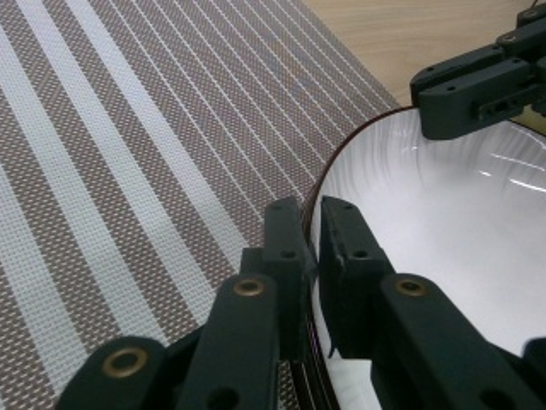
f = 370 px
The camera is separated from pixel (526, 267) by 17.7 centimeters.
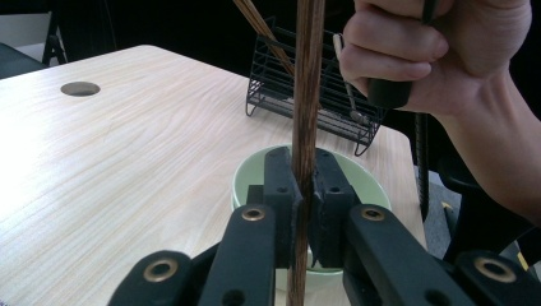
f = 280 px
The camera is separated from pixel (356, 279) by 7.1 centimeters.
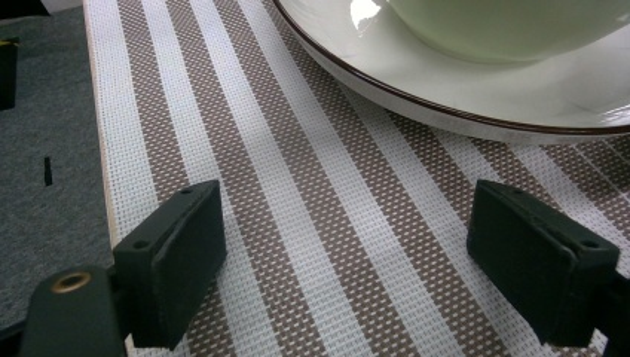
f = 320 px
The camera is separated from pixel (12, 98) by 97.8 centimeters.
